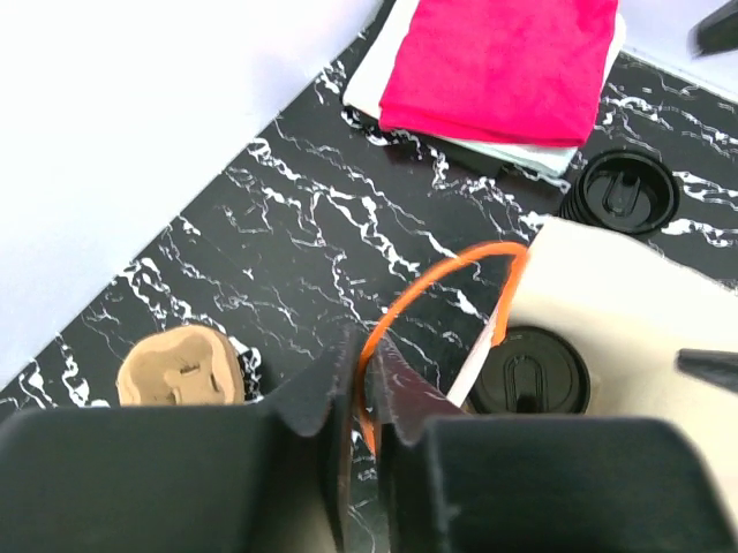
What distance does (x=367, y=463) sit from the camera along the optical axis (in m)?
0.431

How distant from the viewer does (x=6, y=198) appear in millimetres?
388

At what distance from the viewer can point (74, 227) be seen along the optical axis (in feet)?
1.498

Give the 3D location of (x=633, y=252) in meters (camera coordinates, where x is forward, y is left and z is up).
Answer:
(0.203, -0.120, 0.013)

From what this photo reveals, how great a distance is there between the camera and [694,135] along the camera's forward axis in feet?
1.654

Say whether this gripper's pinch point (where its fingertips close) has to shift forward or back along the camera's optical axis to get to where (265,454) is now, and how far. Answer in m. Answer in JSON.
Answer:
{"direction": "back", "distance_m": 0.106}

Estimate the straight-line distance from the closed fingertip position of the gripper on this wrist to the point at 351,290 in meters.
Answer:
0.346

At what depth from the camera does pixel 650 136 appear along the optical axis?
0.511 metres

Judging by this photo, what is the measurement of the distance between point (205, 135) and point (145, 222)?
12.5 centimetres

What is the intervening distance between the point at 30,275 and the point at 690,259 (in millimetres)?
673

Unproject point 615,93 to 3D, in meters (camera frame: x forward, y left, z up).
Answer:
(0.536, -0.295, 0.225)

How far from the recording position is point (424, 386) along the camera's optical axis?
9.3cm

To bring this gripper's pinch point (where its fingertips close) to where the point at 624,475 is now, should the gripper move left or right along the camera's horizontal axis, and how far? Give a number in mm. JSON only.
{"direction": "right", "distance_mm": 20}

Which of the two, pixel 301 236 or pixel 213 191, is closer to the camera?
pixel 301 236

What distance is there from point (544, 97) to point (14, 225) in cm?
53.7

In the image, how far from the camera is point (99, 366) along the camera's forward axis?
1.646 feet

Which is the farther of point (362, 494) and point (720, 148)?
point (720, 148)

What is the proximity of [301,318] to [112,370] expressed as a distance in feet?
0.727

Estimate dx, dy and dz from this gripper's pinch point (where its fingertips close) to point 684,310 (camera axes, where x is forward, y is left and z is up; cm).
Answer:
(5.8, -14.8, 0.5)

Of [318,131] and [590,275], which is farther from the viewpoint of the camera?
[318,131]

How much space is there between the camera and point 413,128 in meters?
0.513

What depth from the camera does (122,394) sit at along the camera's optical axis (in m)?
0.411

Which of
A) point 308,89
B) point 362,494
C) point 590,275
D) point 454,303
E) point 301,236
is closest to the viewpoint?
point 590,275

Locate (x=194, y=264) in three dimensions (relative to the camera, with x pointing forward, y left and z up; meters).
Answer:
(0.531, 0.209, 0.019)

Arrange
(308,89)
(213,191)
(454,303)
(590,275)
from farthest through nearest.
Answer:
(308,89)
(213,191)
(454,303)
(590,275)

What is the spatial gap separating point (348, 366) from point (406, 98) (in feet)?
1.514

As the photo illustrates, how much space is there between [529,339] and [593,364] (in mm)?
51
